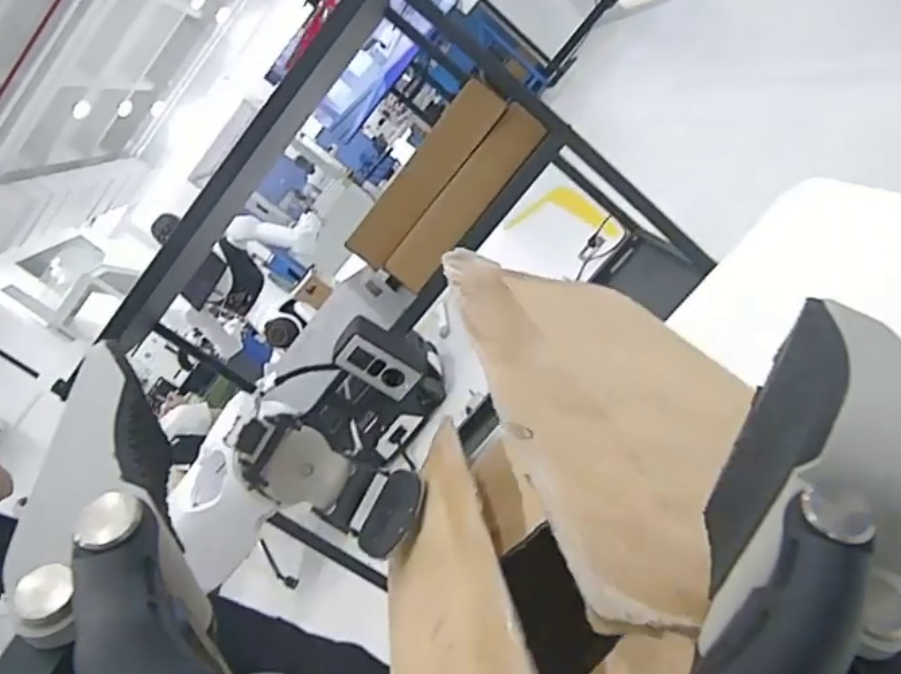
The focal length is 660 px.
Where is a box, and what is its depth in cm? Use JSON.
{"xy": [476, 109], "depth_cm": 88.5}
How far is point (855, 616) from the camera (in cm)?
6.7
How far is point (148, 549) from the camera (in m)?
0.07
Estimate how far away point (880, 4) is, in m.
1.65
